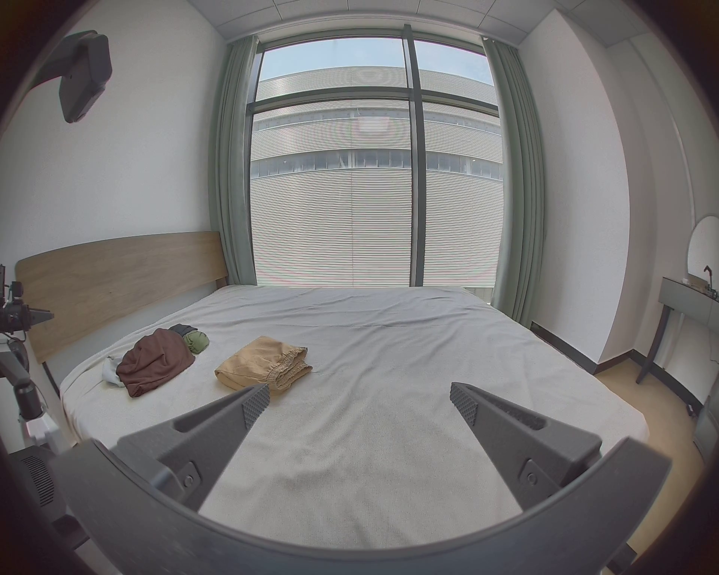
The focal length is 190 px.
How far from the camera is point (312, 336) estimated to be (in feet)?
2.46

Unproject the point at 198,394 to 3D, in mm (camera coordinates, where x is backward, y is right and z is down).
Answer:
(-406, -454, 299)

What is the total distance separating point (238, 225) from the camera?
1363 millimetres

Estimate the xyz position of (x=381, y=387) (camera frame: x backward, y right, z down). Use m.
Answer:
(-0.482, 0.060, 0.264)

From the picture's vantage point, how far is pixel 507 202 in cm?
120.9

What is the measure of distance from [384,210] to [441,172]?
55.7 cm

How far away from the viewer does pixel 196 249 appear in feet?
3.75

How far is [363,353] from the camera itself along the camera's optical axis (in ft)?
2.10

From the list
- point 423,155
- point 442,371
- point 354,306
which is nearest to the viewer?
point 442,371

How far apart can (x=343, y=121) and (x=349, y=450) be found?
6.512 ft

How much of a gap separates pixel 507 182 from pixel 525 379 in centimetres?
147.4

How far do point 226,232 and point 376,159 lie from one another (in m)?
1.36

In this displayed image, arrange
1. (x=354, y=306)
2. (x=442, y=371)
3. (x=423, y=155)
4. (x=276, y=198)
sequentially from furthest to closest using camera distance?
(x=276, y=198)
(x=423, y=155)
(x=354, y=306)
(x=442, y=371)

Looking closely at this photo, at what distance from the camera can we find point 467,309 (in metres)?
1.00

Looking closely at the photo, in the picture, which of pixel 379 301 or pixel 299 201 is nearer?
pixel 379 301

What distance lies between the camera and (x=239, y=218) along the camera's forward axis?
135.3 cm

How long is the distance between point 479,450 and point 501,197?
178.1 centimetres

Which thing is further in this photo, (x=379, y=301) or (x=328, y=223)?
(x=328, y=223)

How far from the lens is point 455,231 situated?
141.2cm

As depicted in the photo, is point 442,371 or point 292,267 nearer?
point 442,371

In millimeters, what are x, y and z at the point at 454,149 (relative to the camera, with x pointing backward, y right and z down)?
(-1270, 776, -1117)

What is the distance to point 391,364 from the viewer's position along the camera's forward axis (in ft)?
1.90

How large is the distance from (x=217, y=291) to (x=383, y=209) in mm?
1459
